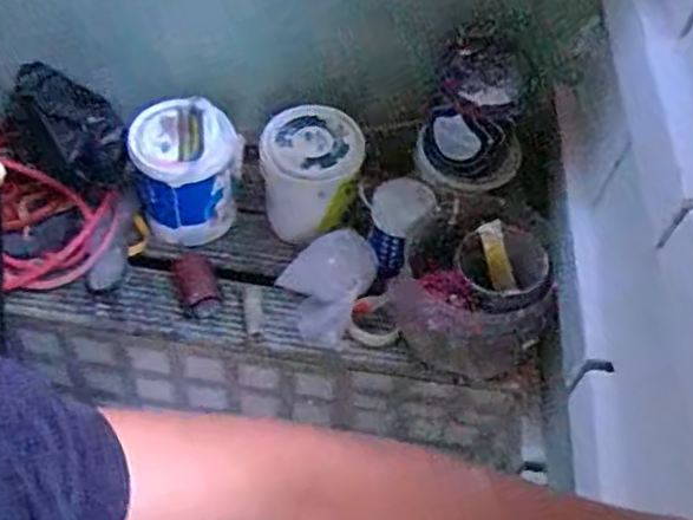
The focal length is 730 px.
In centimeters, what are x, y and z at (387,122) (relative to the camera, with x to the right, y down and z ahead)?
(6.8, -23.0, 123.0)

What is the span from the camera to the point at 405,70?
4.093 feet

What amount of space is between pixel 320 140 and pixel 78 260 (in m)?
0.46

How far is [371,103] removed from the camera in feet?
4.08

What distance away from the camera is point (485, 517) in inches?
16.63

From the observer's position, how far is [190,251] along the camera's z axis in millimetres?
1284

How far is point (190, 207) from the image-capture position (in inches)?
49.08

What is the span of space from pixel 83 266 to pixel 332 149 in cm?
46.8

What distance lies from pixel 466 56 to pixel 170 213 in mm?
553

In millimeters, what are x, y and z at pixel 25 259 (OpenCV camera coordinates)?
(-549, -1, 1231)

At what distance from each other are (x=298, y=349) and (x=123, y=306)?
1.003 ft

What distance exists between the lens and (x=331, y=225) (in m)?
1.27

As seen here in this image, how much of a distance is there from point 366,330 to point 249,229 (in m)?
0.30

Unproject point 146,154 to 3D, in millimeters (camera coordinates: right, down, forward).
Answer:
(-327, -173, 1190)

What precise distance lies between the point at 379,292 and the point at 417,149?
9.68 inches

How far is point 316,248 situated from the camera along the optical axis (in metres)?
1.26

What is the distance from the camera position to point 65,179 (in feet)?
4.13

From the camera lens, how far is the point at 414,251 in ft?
4.02
